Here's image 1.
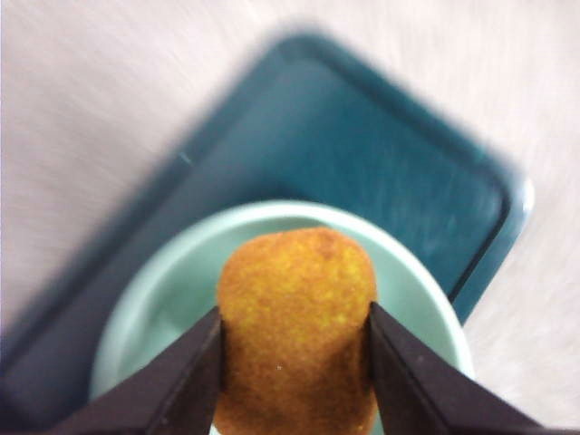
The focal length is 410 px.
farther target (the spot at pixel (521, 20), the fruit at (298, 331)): the spot at pixel (521, 20)
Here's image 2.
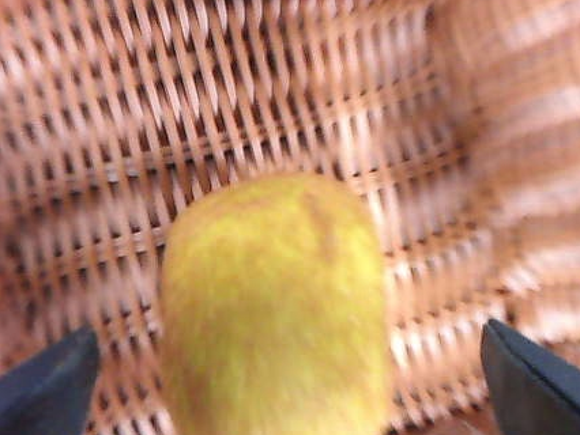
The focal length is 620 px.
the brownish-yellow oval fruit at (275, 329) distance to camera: 5.0 inches
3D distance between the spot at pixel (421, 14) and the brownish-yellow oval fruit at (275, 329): 4.2 inches
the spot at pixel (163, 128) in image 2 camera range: 6.9 inches
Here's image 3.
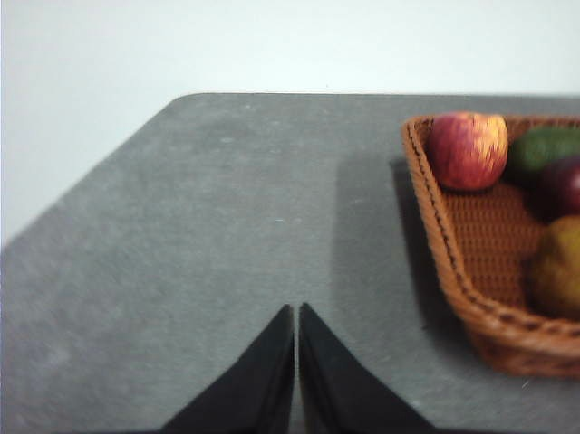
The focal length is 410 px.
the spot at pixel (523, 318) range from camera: 7.6 inches
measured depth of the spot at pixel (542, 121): 16.2 inches
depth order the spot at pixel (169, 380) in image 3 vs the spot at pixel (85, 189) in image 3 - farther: the spot at pixel (85, 189) in image 3
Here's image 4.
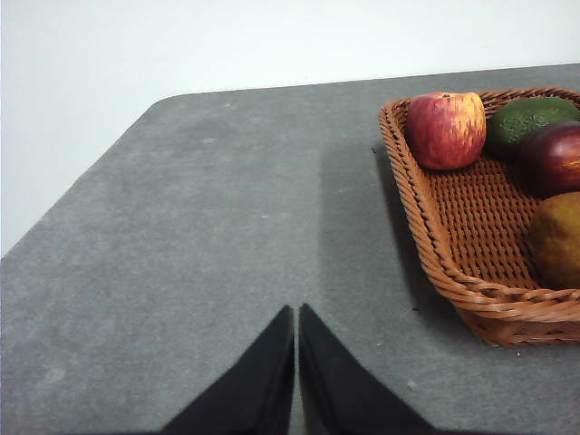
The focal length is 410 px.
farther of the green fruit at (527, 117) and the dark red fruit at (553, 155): the green fruit
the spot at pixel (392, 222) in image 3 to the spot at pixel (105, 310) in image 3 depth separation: 3.5 inches
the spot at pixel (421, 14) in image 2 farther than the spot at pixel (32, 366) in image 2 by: 3.0 inches
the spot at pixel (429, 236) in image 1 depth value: 8.6 inches
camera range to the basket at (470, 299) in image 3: 8.2 inches
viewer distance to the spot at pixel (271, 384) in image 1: 3.9 inches
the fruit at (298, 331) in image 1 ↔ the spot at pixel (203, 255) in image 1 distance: 2.8 inches
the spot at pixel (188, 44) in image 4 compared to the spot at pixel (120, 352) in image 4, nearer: the spot at pixel (120, 352) in image 4
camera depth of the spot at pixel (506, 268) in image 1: 8.7 inches
